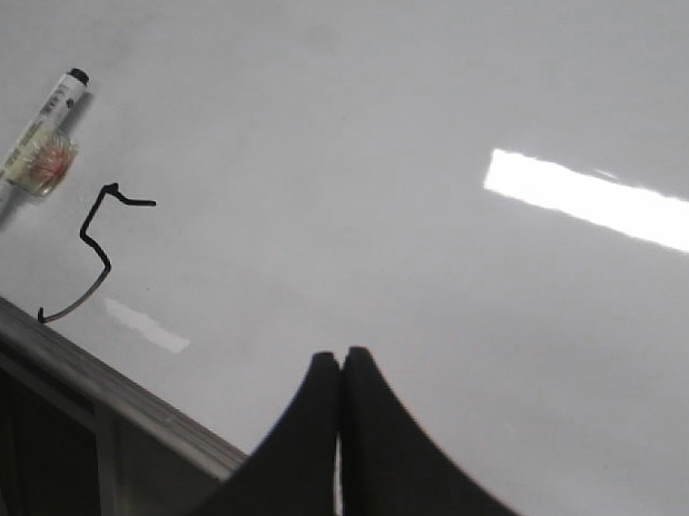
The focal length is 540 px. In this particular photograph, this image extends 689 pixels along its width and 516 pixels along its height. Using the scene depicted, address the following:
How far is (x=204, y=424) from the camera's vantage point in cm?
31.3

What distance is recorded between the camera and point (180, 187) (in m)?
0.363

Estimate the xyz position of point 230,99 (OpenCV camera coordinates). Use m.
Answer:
(-0.078, -0.109, 0.373)

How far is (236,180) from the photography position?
0.353 m

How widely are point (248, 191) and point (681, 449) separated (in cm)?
27.0

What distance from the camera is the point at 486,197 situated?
306 mm

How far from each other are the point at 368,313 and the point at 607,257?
0.128 metres

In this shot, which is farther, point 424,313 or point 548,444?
point 424,313

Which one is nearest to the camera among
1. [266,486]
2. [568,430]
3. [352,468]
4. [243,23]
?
[266,486]

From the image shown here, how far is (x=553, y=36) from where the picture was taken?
0.322 m

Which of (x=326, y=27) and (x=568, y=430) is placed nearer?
(x=568, y=430)

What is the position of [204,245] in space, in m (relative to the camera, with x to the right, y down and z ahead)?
(-0.089, -0.008, 0.346)

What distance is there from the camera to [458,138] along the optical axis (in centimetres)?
32.1

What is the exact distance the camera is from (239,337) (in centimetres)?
32.3

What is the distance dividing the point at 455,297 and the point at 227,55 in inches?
9.24

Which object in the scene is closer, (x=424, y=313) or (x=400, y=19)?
(x=424, y=313)

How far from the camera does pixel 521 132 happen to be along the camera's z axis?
31.1cm

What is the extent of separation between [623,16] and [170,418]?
1.146 feet

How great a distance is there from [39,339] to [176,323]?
9.1 cm

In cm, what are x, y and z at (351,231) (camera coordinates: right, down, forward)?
(0.4, -1.6, 32.3)

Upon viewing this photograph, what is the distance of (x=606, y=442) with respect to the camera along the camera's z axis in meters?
0.262

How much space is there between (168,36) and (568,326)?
0.338m

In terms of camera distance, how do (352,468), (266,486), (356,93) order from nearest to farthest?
(266,486)
(352,468)
(356,93)
